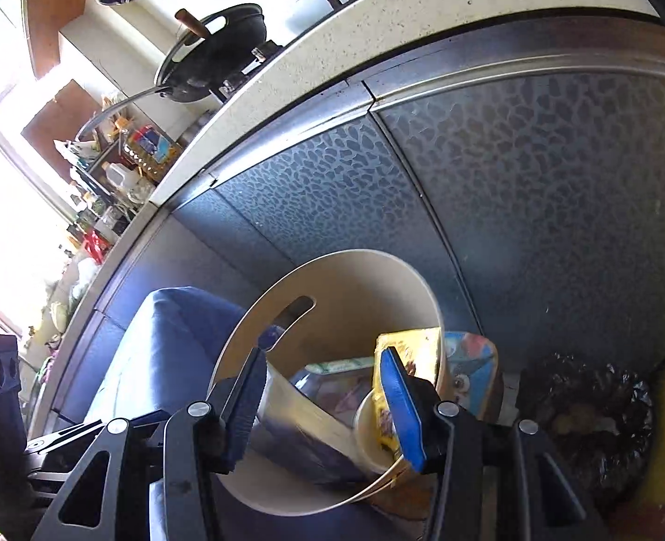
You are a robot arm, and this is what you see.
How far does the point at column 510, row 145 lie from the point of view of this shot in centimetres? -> 17.8 cm
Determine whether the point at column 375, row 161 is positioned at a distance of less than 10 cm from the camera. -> no
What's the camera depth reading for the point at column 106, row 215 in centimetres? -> 87.0 cm
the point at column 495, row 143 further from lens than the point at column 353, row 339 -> no
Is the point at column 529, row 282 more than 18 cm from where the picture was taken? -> yes
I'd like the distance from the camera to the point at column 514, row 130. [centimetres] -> 16.5 cm
